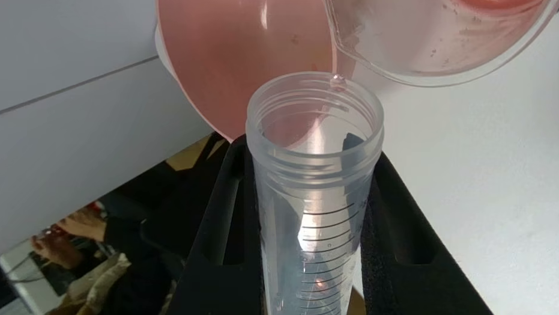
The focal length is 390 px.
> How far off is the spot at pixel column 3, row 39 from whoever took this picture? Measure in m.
~0.286 meters
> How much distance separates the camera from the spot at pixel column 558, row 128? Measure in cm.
~21.9 centimeters
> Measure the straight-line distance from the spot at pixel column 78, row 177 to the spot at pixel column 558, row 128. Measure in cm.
~58.5 centimeters
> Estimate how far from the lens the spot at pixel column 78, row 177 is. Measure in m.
~0.577 meters
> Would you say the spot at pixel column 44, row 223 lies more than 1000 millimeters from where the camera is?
Nope
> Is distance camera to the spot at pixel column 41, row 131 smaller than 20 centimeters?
Nope
